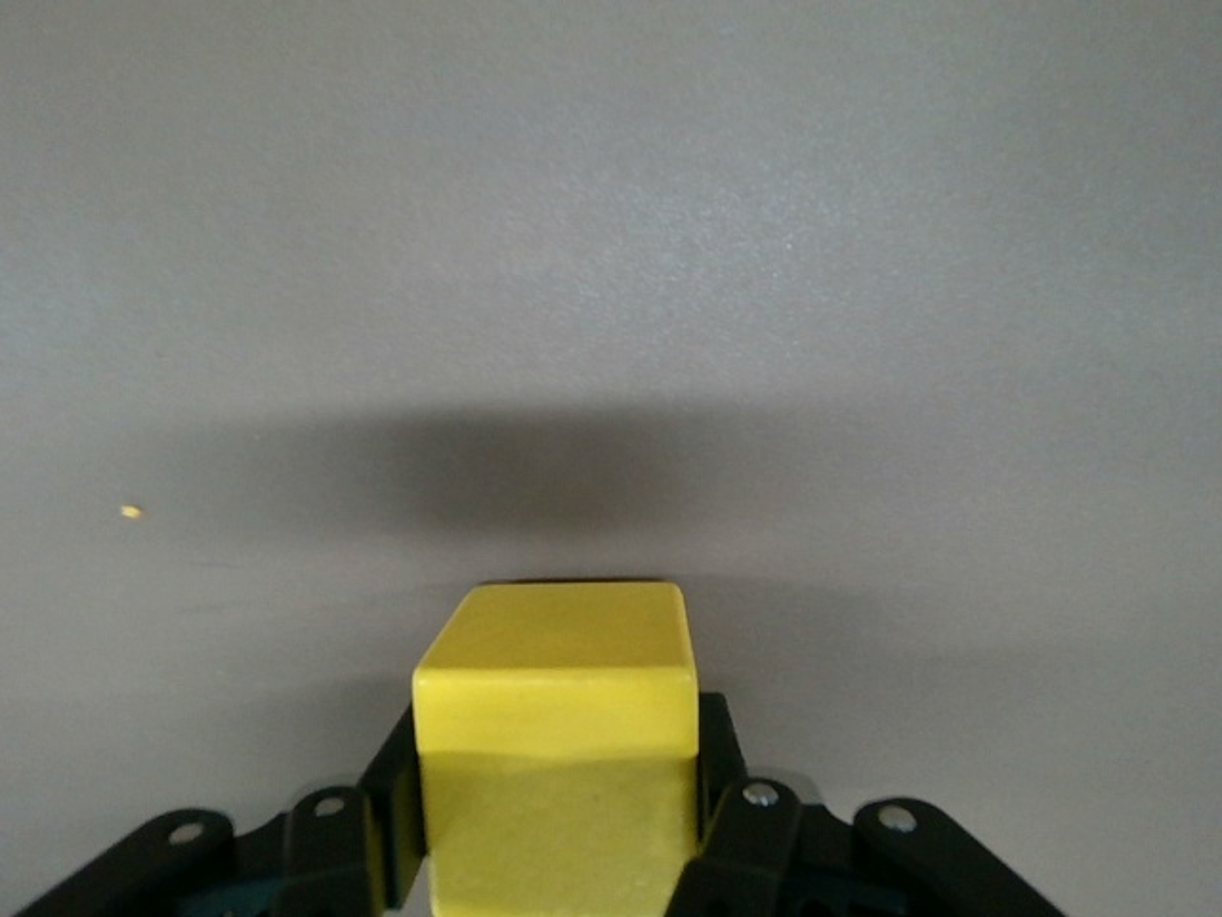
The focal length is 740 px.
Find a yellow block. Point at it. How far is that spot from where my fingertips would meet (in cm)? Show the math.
Where the fingertips would meet: at (566, 730), depth ~ 16.4 cm
Yellow block: at (554, 692), depth ~ 12.7 cm
Ahead = object depth - fingertip depth = 12.7 - 16.4 = -3.7 cm
Right of the fingertips ~ 0.0 cm
Down from the fingertips ~ -2.0 cm
Straight-line distance = sqrt(ahead**2 + right**2 + down**2) = sqrt((-3.7)**2 + 0.0**2 + (-2.0)**2) = 4.2 cm
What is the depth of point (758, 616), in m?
0.18
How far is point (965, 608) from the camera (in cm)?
17.8
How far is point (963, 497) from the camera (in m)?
0.17
